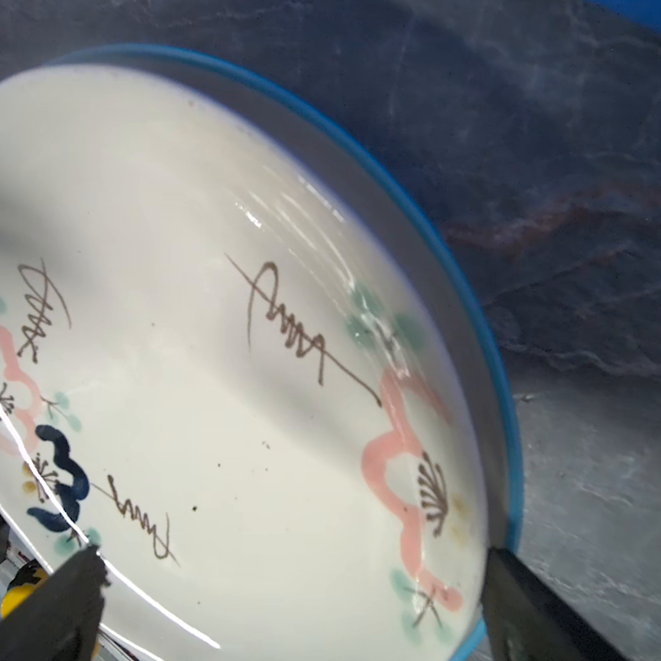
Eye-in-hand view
- how far sideways is the cream floral plate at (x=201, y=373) from the tool tip
[millimetres]
- 25 mm to the left
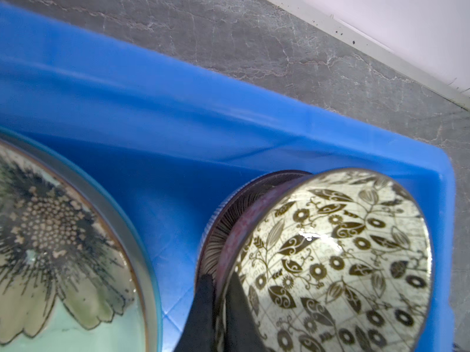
- how far sideways is the leaf-patterned bowl at (x=326, y=250) from the tool tip
[millimetres]
- 76 mm to the right
